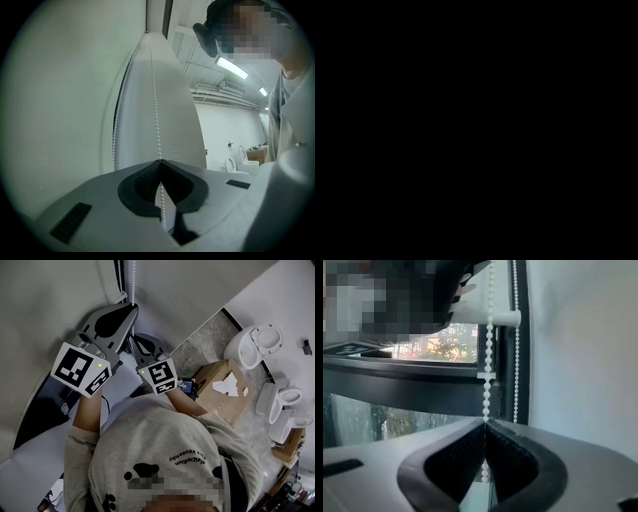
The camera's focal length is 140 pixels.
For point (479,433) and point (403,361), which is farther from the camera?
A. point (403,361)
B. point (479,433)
A

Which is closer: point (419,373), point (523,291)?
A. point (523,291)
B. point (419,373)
A

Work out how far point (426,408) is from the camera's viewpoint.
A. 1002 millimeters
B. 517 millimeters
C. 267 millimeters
C

